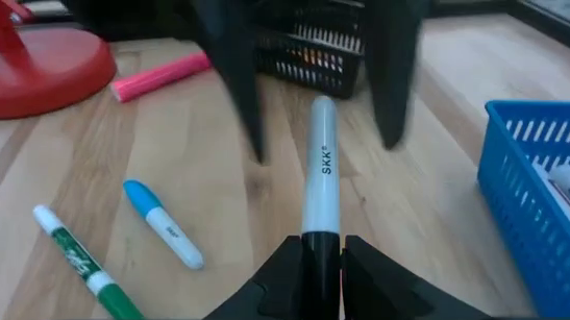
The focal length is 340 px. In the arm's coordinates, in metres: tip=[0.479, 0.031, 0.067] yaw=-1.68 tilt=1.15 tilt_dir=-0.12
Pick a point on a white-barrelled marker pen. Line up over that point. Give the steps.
White-barrelled marker pen: at (321, 177)
Going straight down, the gripper lands at: (324, 247)
Error right in the picture ≈ -0.001 m
Error up in the picture ≈ 0.015 m
Picture right, in the arm's axes = (cos(yaw), sin(yaw)) = (cos(-1.68), sin(-1.68)) = (-0.109, -0.994)
Picture up, in the arm's axes = (-sin(yaw), cos(yaw)) = (0.994, -0.109)
Move = error right · picture right + error up · picture up = -0.001 · (-0.109, -0.994) + 0.015 · (0.994, -0.109) = (0.015, -0.001) m
New position = tip + move = (0.479, 0.031) + (0.015, -0.001) = (0.494, 0.030) m
Length of the move = √(0.015² + (-0.001)²) = 0.015 m
Already lined up (within 0.02 m)? 0.015 < 0.02, so yes
